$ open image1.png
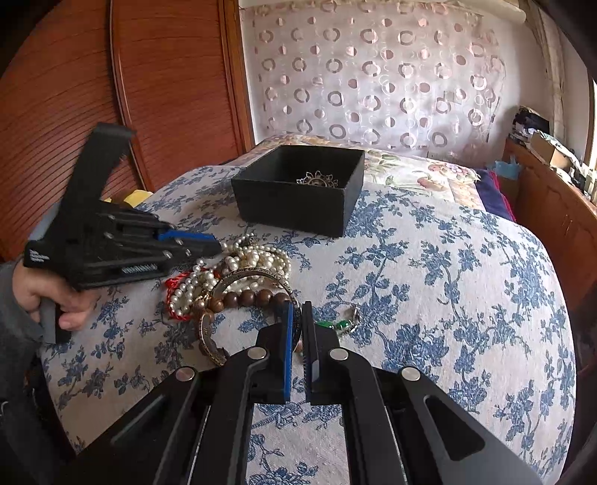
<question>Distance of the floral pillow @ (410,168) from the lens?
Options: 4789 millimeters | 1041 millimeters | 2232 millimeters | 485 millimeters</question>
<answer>1041 millimeters</answer>
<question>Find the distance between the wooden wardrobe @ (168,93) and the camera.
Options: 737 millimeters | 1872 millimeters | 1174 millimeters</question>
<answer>737 millimeters</answer>
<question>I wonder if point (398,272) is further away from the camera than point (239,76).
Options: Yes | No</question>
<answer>No</answer>
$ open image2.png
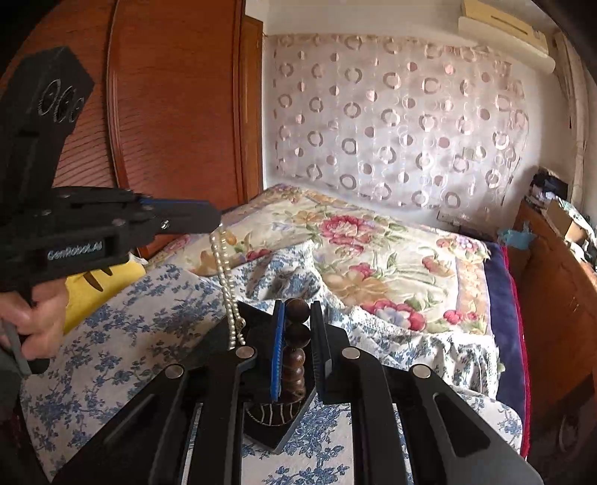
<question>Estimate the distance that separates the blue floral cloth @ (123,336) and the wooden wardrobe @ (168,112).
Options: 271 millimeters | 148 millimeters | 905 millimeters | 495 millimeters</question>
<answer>905 millimeters</answer>
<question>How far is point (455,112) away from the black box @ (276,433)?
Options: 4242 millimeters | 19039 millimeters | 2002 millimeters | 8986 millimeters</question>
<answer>2002 millimeters</answer>
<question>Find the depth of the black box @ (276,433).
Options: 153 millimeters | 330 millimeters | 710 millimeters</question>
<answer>153 millimeters</answer>
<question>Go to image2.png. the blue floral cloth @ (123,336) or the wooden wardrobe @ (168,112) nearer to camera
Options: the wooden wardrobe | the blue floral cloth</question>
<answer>the blue floral cloth</answer>
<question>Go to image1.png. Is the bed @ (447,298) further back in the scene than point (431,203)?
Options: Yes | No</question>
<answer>No</answer>
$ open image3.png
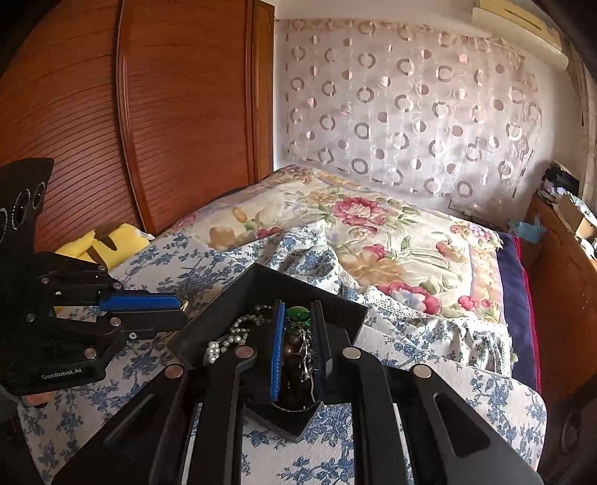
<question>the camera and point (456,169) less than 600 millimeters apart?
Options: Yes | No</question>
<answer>No</answer>
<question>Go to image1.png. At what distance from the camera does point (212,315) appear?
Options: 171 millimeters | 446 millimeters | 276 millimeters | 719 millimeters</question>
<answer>171 millimeters</answer>
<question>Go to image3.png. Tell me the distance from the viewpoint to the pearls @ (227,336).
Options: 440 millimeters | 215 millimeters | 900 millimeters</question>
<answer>215 millimeters</answer>
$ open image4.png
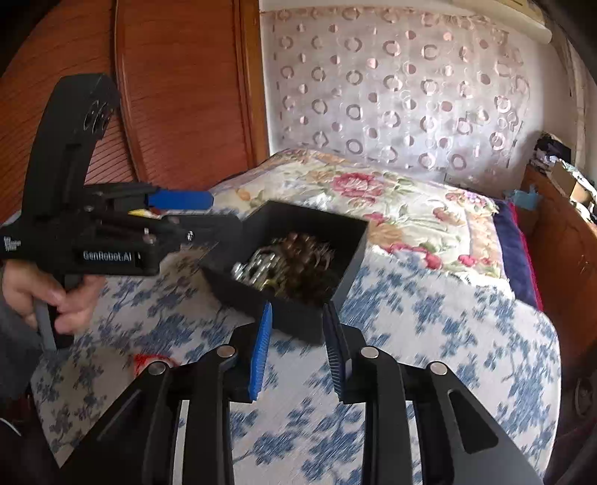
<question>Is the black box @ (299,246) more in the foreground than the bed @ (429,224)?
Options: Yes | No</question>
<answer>Yes</answer>
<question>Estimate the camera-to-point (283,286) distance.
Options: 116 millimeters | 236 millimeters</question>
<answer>236 millimeters</answer>
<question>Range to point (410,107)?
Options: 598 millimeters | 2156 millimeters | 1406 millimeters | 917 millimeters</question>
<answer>1406 millimeters</answer>
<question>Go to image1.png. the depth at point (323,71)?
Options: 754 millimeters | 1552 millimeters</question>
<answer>1552 millimeters</answer>
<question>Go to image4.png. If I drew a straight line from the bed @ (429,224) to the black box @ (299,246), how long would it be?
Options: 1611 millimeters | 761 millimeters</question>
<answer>761 millimeters</answer>
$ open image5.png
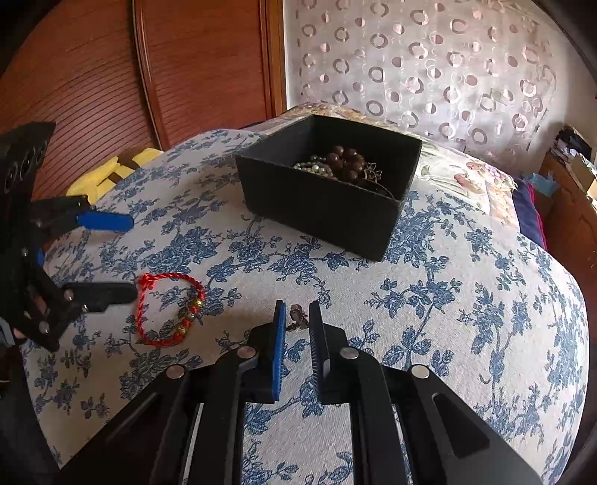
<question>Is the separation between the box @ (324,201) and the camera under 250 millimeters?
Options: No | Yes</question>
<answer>Yes</answer>
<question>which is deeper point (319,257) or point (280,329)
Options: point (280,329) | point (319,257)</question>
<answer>point (319,257)</answer>
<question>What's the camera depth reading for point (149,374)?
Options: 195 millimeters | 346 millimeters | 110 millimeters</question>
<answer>110 millimeters</answer>
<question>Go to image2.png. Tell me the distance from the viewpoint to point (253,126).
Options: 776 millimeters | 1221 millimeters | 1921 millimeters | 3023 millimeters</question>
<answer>1921 millimeters</answer>
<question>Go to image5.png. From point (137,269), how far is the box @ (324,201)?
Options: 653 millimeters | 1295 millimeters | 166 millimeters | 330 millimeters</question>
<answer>166 millimeters</answer>
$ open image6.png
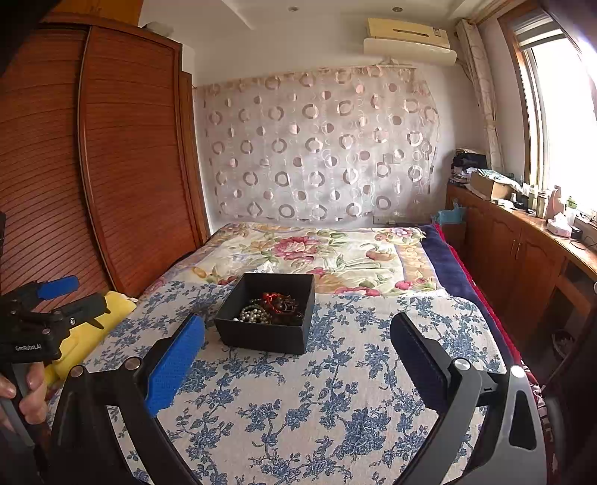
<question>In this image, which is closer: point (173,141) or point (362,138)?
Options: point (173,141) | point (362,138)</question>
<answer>point (173,141)</answer>
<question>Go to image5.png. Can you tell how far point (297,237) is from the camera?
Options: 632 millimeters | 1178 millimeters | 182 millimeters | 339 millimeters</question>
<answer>182 millimeters</answer>
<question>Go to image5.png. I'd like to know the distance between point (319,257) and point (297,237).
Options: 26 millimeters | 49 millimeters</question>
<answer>26 millimeters</answer>
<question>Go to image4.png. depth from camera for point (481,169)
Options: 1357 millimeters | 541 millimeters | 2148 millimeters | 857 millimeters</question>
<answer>1357 millimeters</answer>
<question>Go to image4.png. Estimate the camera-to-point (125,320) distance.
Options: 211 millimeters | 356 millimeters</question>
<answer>211 millimeters</answer>
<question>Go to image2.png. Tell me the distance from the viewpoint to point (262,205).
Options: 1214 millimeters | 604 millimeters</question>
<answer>1214 millimeters</answer>
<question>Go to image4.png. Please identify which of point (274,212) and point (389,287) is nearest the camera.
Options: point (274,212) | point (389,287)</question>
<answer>point (389,287)</answer>
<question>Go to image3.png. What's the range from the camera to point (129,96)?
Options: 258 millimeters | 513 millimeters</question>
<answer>513 millimeters</answer>
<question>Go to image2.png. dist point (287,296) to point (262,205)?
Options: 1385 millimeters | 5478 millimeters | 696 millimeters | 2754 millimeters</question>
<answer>696 millimeters</answer>
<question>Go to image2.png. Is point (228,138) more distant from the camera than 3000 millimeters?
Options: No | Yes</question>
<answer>No</answer>
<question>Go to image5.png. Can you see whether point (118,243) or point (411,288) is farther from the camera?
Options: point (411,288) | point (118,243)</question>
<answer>point (118,243)</answer>
